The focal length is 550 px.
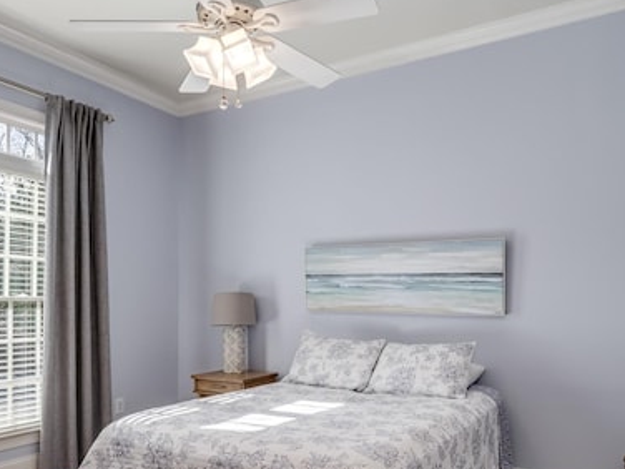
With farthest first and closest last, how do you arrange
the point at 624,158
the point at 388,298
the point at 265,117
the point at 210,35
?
the point at 265,117, the point at 388,298, the point at 624,158, the point at 210,35

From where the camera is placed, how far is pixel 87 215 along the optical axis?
3.99 metres

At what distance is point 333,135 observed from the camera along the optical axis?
13.9ft

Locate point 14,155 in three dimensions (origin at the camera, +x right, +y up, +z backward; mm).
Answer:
(-1977, 508, -3733)

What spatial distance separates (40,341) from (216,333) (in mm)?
1400

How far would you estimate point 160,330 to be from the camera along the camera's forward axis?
4.68m

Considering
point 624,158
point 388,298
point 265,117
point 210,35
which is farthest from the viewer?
point 265,117

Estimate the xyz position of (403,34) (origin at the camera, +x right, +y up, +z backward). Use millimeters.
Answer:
(586, 1280, -3762)

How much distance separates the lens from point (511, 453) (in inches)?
127

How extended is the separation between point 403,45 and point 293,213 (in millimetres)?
1413

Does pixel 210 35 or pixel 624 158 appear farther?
pixel 624 158

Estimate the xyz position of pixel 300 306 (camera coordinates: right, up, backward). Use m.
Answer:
(-0.10, -0.57, -4.22)

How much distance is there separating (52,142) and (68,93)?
474mm

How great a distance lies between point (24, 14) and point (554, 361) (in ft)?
12.6

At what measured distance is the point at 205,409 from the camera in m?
2.62

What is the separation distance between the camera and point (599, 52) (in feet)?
11.0

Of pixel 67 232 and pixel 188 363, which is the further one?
pixel 188 363

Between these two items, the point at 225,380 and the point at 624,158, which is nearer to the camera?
the point at 624,158

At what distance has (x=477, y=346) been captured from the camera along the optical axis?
3.49 meters

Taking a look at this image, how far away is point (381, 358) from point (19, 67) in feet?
10.0

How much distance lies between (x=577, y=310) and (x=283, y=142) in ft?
8.08

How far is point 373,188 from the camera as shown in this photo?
3999mm

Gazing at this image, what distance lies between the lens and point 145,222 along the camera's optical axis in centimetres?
463
